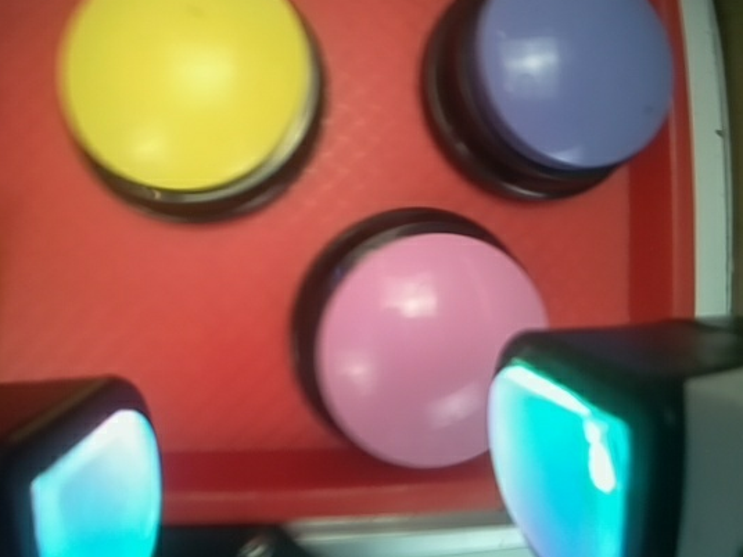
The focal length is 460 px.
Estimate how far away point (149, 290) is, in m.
0.16
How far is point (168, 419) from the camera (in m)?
0.16
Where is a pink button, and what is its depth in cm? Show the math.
Location: (416, 323)
Edge pixels: (361, 448), (468, 222)
Size in the image = sqrt((468 - 361)**2 + (448 - 222)**2) = 250 px
Physical size ~ 7.6 cm
Distance = focal length * physical size / size in the image = 460 * 7.6 / 250 = 14.0 cm
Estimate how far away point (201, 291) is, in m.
0.16
